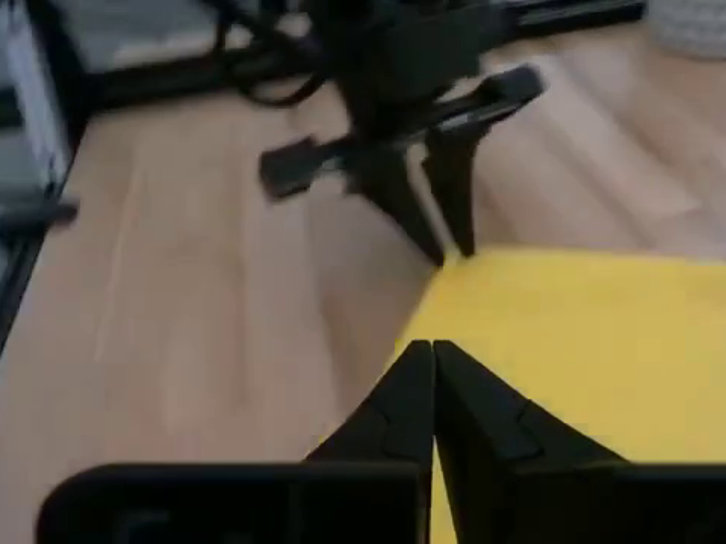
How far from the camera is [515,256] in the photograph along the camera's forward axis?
313mm

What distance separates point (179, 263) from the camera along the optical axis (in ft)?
1.125

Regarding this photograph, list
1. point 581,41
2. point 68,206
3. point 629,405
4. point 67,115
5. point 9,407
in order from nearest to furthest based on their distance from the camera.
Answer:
point 629,405
point 9,407
point 68,206
point 67,115
point 581,41

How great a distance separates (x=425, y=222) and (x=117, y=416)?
20.0 centimetres

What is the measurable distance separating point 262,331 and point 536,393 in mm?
158

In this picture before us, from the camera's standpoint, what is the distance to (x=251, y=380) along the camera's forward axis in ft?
0.889

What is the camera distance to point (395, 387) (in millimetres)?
80

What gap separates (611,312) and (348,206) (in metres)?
0.193

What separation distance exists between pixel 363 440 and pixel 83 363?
0.282 m

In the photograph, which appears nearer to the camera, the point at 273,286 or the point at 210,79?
the point at 273,286

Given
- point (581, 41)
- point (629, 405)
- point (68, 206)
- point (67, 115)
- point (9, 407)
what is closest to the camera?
point (629, 405)

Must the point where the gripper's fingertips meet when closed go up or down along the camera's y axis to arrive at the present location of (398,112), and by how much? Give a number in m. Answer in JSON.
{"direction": "up", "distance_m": 0.106}

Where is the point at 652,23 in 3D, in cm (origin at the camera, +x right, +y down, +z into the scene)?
(30.0, -25.8, 48.9)

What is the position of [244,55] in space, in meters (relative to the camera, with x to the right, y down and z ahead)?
(-0.126, -0.231, 0.529)

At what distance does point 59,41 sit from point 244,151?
0.208 metres

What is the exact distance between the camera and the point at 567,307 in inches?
11.05

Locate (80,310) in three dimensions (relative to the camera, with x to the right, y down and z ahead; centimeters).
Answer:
(-18.0, 2.5, 32.2)

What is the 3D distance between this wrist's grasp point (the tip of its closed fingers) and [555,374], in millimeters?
171

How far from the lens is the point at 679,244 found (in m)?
0.305

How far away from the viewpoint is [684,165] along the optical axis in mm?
359

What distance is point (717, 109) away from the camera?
0.406 m

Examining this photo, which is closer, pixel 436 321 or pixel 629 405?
pixel 629 405

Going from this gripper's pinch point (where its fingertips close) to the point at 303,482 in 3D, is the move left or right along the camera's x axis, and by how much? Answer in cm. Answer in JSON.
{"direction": "left", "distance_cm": 2.1}

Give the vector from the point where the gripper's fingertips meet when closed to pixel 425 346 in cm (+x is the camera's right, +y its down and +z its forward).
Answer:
(-0.4, -0.4, -0.8)

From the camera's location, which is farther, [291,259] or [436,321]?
[291,259]

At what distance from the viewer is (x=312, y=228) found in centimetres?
35.4

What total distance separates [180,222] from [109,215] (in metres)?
0.062
